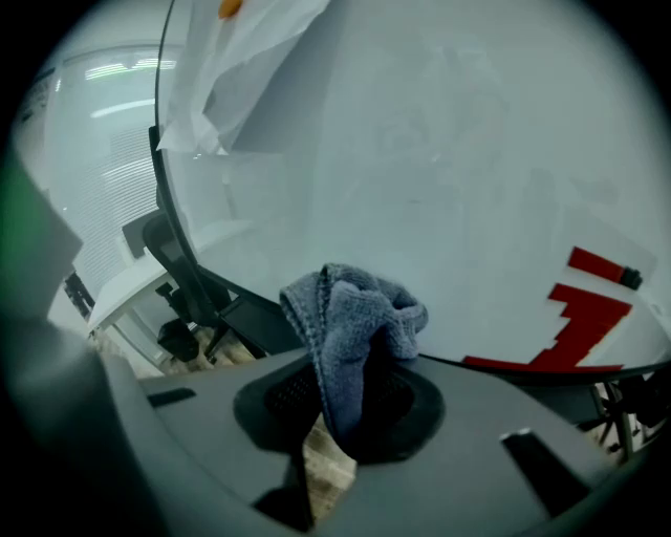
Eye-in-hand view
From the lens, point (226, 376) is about 5 cm away.
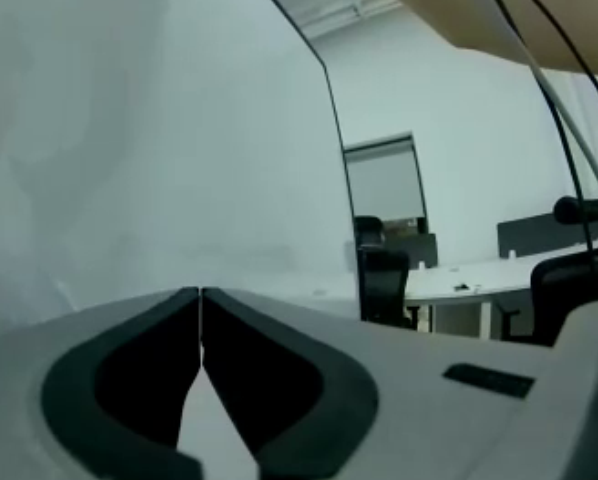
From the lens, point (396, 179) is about 237 cm away.
